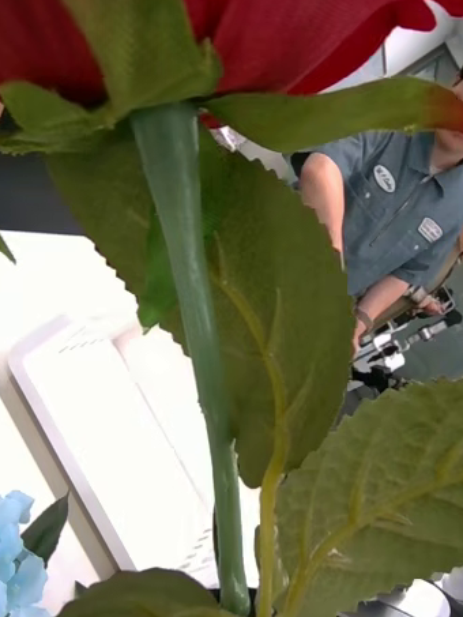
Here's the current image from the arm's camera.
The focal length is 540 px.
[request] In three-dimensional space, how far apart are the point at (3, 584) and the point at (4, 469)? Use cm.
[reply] The distance is about 20.9 centimetres.
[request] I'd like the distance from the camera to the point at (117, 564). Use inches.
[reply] I'd estimate 23.0 inches.
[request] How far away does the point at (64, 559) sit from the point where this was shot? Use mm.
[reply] The camera is 557 millimetres from the point at (64, 559).
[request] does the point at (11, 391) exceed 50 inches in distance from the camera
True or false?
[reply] False
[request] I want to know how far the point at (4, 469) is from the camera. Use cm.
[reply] 55.2 centimetres, roughly.
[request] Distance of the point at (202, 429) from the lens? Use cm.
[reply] The depth is 82.3 centimetres.
